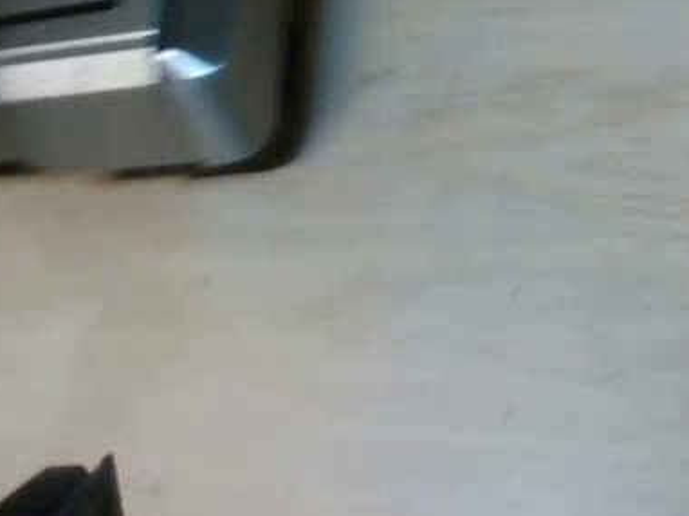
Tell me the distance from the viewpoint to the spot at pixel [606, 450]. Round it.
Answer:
The spot at pixel [606, 450] sits about 30 centimeters away.
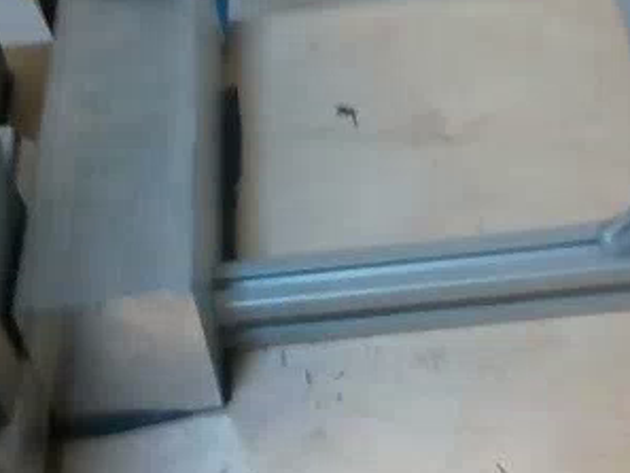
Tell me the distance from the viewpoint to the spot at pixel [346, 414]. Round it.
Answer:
The spot at pixel [346, 414] sits about 57 centimeters away.
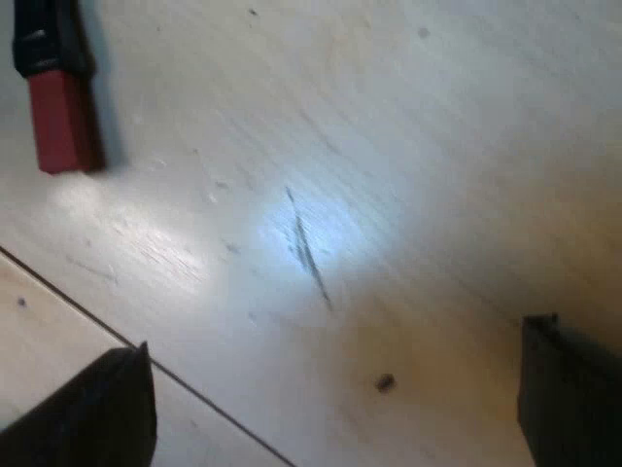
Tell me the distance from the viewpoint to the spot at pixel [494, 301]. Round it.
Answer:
The spot at pixel [494, 301] sits about 29 centimeters away.
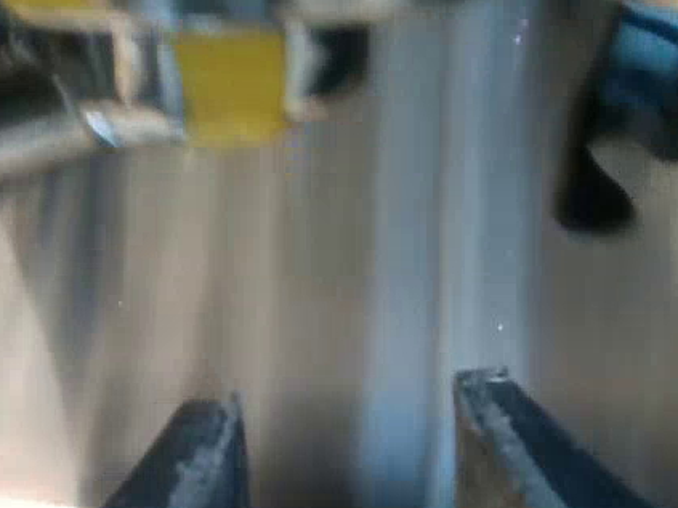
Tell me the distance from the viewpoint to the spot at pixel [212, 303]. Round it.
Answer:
The spot at pixel [212, 303] sits about 23 centimeters away.
